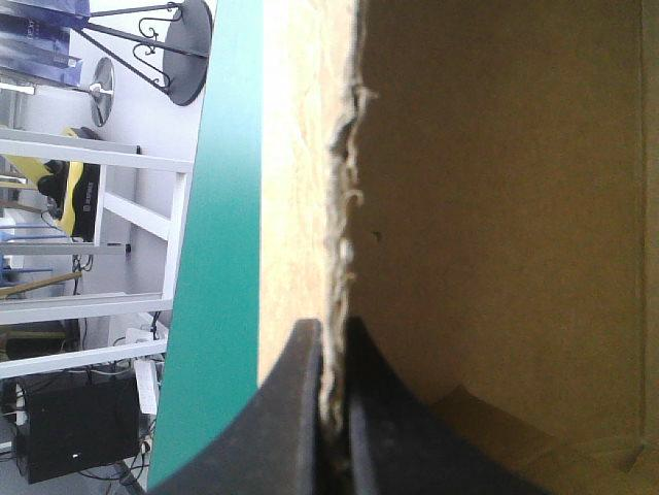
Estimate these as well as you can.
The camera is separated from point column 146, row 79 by 302.9 cm.
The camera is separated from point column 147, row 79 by 302.3 cm.
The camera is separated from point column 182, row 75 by 285.1 cm.
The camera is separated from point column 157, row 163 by 213.7 cm.
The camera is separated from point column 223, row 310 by 51.8 cm.
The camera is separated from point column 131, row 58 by 323.6 cm.
